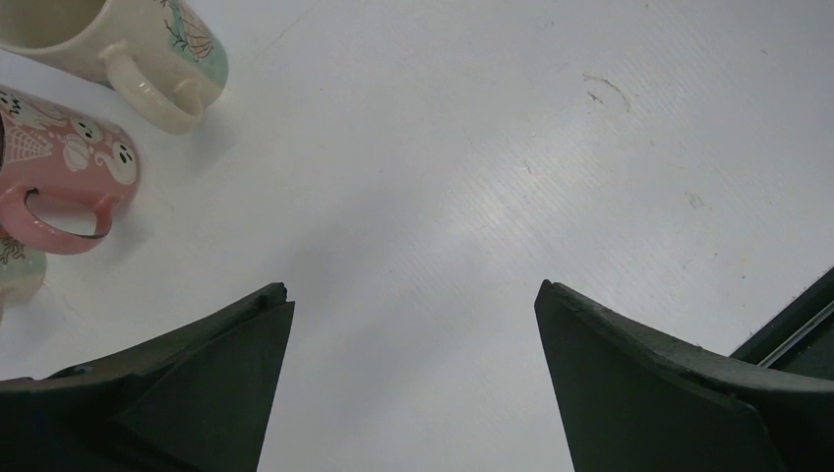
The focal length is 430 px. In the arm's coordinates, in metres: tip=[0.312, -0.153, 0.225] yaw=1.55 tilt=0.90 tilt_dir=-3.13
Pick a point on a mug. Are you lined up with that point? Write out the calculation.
Mug: at (68, 152)
Spot straight below the gripper: (431, 266)
Gap right in the picture ~ -0.242 m
Gap up in the picture ~ 0.078 m
Picture right, in the arm's axes = (cos(yaw), sin(yaw)) = (cos(1.55), sin(1.55)) = (0.021, 1.000)
Picture up, in the arm's axes = (-sin(yaw), cos(yaw)) = (-1.000, 0.021)
Move = gap right * picture right + gap up * picture up = -0.242 * (0.021, 1.000) + 0.078 * (-1.000, 0.021) = (-0.083, -0.240) m
Target = tip + move = (0.312, -0.153) + (-0.083, -0.240) = (0.229, -0.393) m
Distance to move = sqrt((-0.083)**2 + (-0.240)**2) = 0.254 m
Lined up (within 0.02 m)? 0.254 >= 0.02, so no
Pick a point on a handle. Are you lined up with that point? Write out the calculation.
Handle: at (175, 117)
Spot straight below the gripper: (431, 266)
Gap right in the picture ~ -0.150 m
Gap up in the picture ~ 0.092 m
Picture right, in the arm's axes = (cos(yaw), sin(yaw)) = (cos(1.55), sin(1.55)) = (0.021, 1.000)
Picture up, in the arm's axes = (-sin(yaw), cos(yaw)) = (-1.000, 0.021)
Move = gap right * picture right + gap up * picture up = -0.150 * (0.021, 1.000) + 0.092 * (-1.000, 0.021) = (-0.095, -0.148) m
Target = tip + move = (0.312, -0.153) + (-0.095, -0.148) = (0.217, -0.301) m
Distance to move = sqrt((-0.095)**2 + (-0.148)**2) = 0.176 m
Lined up (within 0.02 m)? 0.176 >= 0.02, so no
